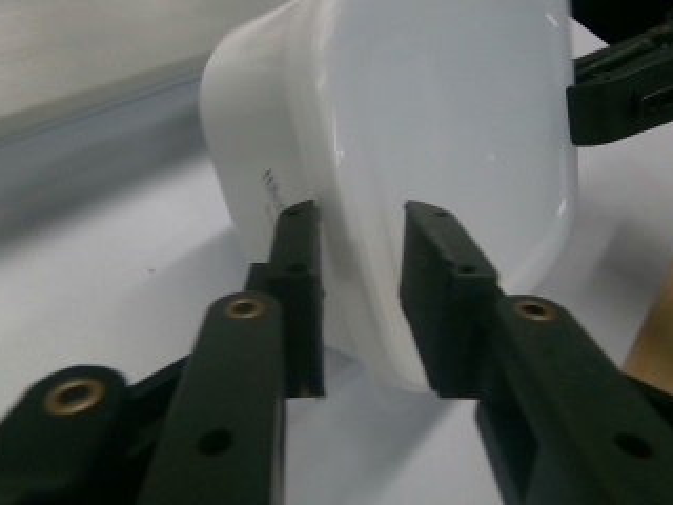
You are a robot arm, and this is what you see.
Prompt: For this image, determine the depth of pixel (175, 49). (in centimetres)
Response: 21.3

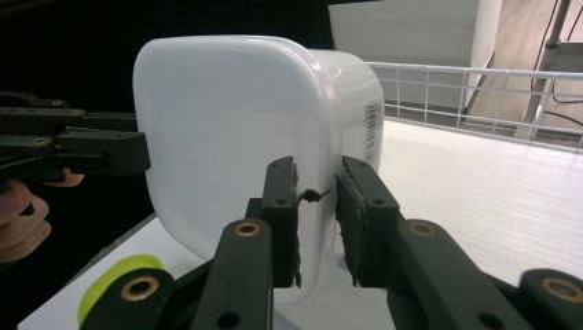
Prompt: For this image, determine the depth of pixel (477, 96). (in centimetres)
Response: 170.8

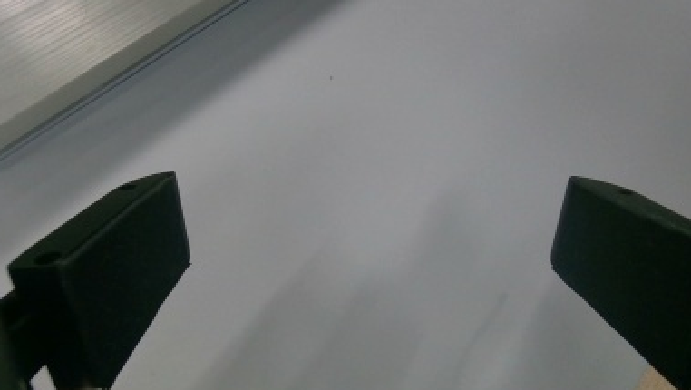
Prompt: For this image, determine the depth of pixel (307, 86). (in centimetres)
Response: 18.8

